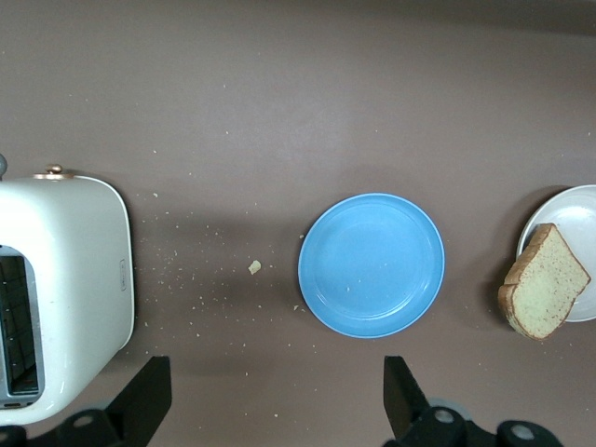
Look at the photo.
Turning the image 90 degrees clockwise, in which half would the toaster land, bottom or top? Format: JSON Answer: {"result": "top"}
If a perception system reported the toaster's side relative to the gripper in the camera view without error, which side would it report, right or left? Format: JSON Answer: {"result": "left"}
